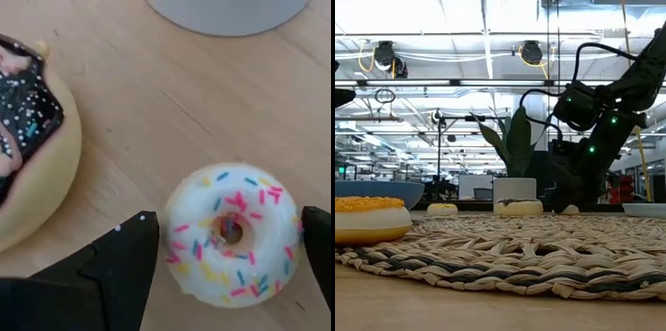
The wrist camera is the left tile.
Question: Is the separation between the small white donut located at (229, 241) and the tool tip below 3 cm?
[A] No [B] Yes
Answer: B

